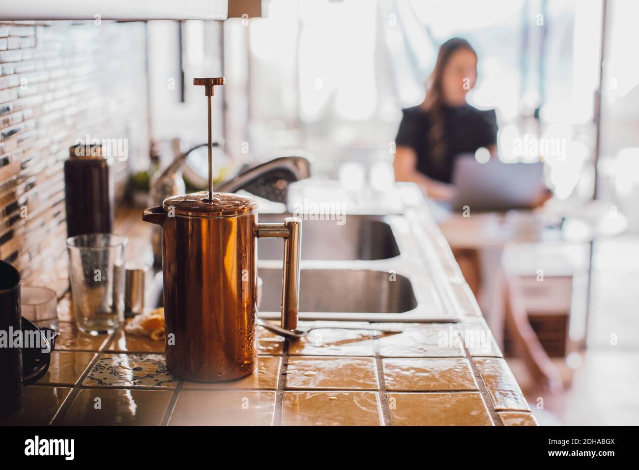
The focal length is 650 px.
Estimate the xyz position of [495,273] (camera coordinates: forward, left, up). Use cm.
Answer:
(294, -80, -18)

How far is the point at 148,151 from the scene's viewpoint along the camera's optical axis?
2.56 meters

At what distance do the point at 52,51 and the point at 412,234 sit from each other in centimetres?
102

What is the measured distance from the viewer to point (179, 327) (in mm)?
937

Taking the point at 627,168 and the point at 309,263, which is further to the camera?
the point at 627,168

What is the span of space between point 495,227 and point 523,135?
211 cm

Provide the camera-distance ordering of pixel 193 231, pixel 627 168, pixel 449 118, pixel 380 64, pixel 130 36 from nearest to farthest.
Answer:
pixel 193 231, pixel 130 36, pixel 449 118, pixel 380 64, pixel 627 168

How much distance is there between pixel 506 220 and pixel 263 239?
3.84 ft

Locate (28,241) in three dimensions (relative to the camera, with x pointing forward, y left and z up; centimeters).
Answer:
(131, 59, -1)

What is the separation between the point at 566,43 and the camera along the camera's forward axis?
13.8 feet

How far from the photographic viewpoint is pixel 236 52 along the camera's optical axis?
4.56 m

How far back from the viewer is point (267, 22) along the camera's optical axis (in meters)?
4.49

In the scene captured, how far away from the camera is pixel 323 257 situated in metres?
2.01

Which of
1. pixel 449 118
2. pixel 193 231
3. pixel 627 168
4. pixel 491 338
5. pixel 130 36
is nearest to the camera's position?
pixel 193 231

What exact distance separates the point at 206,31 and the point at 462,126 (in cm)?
186

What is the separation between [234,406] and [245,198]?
0.30m

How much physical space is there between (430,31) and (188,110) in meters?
1.89

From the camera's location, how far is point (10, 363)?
2.64 ft

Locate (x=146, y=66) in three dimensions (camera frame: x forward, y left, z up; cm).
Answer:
(250, 67, 65)

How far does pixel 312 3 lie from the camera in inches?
175

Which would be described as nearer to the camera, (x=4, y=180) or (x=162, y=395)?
(x=162, y=395)

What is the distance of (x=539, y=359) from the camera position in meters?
3.11

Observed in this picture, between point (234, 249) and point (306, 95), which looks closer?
point (234, 249)
